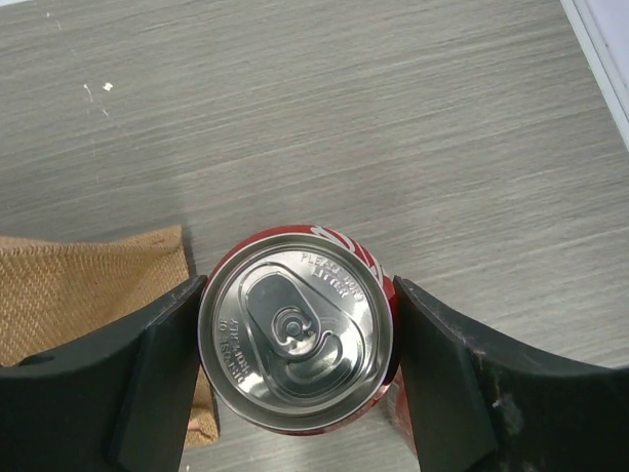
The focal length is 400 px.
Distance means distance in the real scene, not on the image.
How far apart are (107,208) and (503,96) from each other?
1.068 feet

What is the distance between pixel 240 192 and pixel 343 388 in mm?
224

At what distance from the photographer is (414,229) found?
0.301 metres

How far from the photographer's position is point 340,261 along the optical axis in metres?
0.114

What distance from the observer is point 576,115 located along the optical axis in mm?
320

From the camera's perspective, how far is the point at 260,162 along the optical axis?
315mm

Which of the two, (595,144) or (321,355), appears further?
(595,144)

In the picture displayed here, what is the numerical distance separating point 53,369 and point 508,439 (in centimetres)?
7.5

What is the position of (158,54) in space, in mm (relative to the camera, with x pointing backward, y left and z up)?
(-338, 132, 154)

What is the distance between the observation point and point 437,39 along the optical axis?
0.337 metres

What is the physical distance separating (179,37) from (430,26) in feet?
0.702

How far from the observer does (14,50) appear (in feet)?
1.119

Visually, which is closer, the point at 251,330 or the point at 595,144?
the point at 251,330

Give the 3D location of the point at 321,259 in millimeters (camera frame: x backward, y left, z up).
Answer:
(-114, -2, -7)

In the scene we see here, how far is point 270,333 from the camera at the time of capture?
11.0 centimetres

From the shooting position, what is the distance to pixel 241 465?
0.267 metres

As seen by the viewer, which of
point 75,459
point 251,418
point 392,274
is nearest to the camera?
point 75,459

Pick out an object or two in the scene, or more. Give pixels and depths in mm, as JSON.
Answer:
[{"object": "red can", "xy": [296, 337], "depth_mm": 109}]
